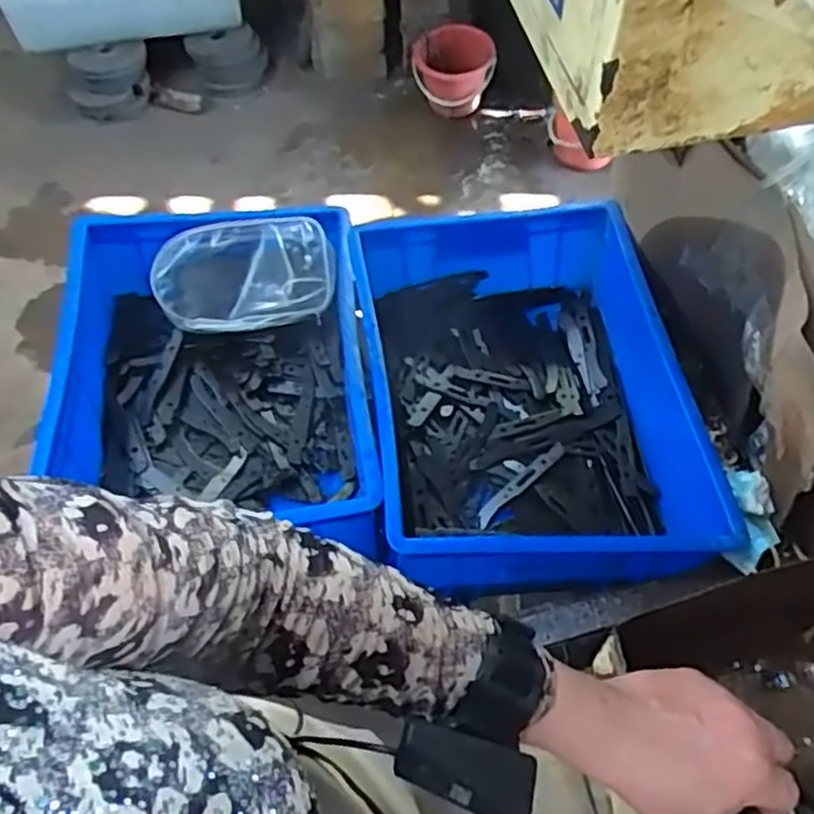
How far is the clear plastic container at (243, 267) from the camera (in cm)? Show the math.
Edges: (149, 285), (335, 267)
Actual size ≈ 21.0 cm
Size in the image = √((335 - 149)² + (285 - 267)²) = 187 px
Focal length ≈ 740 px
Distance = focal length × actual size / size in the image = 740 × 21.0 / 187 = 83.1 cm
